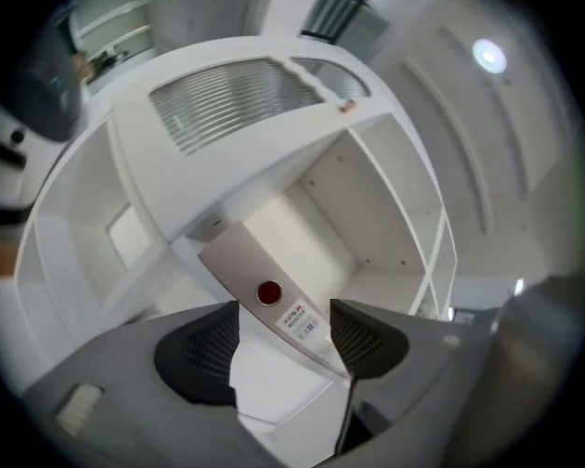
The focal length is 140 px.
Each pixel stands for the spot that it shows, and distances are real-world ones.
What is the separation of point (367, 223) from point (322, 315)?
27.6cm

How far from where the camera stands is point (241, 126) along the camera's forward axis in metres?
0.145

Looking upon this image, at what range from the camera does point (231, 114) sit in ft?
0.466

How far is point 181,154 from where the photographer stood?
0.115m

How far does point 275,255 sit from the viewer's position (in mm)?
402

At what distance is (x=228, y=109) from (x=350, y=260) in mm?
533

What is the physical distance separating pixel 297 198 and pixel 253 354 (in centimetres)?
51.6

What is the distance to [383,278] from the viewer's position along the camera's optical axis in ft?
1.245

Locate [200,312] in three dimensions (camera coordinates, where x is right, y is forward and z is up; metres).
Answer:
(-0.048, 0.060, -0.041)

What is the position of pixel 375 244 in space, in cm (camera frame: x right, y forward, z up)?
(24.1, 37.2, -3.1)

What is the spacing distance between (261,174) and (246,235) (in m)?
0.075

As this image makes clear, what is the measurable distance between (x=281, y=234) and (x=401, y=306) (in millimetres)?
373

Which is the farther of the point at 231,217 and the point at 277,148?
the point at 231,217

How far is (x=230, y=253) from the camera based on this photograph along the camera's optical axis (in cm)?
14.0

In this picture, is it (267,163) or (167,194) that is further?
(267,163)

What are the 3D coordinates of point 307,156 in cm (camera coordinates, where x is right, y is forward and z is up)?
(2.7, 23.1, 13.8)

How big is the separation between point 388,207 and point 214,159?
0.324 m

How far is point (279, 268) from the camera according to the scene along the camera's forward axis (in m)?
0.154

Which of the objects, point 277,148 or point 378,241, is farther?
point 378,241

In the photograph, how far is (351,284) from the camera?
1.523 ft

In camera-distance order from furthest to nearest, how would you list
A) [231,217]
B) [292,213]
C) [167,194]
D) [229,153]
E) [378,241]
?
[292,213]
[378,241]
[231,217]
[229,153]
[167,194]

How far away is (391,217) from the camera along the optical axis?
0.911ft

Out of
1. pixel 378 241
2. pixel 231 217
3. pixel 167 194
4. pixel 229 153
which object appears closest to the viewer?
pixel 167 194
